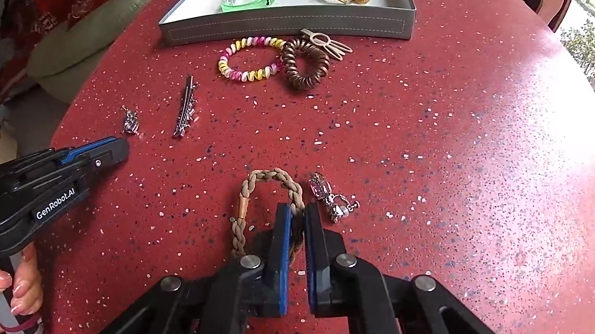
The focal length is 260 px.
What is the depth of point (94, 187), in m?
0.189
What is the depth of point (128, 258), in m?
0.150
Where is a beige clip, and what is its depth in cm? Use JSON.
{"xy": [326, 42], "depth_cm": 23.7}
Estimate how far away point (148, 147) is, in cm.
20.2
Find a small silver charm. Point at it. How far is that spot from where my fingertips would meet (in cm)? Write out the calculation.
Where the fingertips would meet: at (296, 218), depth ~ 12.9 cm
Small silver charm: at (330, 200), depth ~ 14.3 cm
Forward = object depth - fingertip depth = 14.3 - 12.9 = 1.4 cm
Right of the fingertips ~ 1.9 cm
Down from the fingertips ~ -0.6 cm
Straight-line distance = sqrt(forward**2 + right**2 + down**2) = sqrt(1.4**2 + 1.9**2 + (-0.6)**2) = 2.4 cm
